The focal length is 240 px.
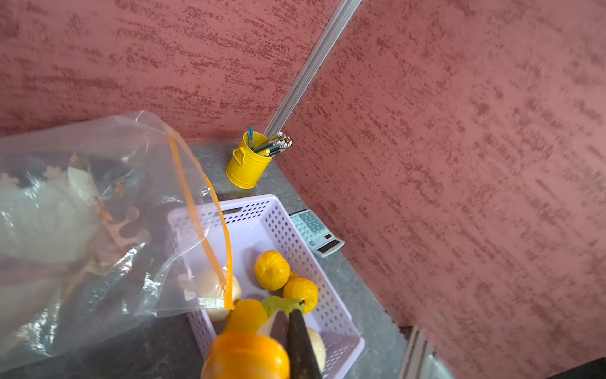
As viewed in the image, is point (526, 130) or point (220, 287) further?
point (526, 130)

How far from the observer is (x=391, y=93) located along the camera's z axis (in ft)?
2.128

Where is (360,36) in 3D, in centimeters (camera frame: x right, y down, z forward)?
(15.6, -39.8, 66.9)

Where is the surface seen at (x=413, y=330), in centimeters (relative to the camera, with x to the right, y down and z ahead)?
(30.9, 37.2, 69.8)

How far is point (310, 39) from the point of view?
0.676 m

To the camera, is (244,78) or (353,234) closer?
(244,78)

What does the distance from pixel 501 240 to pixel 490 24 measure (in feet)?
1.444

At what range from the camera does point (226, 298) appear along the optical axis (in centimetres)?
31.5

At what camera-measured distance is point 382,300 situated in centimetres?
75.1

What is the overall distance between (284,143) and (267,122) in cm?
31.2

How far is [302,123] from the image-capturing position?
81.3 centimetres

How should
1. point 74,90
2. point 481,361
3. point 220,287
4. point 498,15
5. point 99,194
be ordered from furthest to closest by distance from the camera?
1. point 481,361
2. point 498,15
3. point 74,90
4. point 99,194
5. point 220,287

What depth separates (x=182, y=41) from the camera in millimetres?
440

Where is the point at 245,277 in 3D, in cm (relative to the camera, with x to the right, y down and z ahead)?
(-11.7, 16.5, 47.2)

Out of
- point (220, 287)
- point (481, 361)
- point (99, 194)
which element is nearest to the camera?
point (220, 287)

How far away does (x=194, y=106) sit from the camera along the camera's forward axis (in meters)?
0.567

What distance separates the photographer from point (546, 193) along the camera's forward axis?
1.708ft

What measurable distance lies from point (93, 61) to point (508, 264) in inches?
35.73

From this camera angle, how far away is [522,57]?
0.508 m

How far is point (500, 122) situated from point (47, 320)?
79.4 centimetres

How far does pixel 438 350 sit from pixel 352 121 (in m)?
0.648

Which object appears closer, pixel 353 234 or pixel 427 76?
pixel 427 76

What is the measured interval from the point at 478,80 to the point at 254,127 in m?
0.607
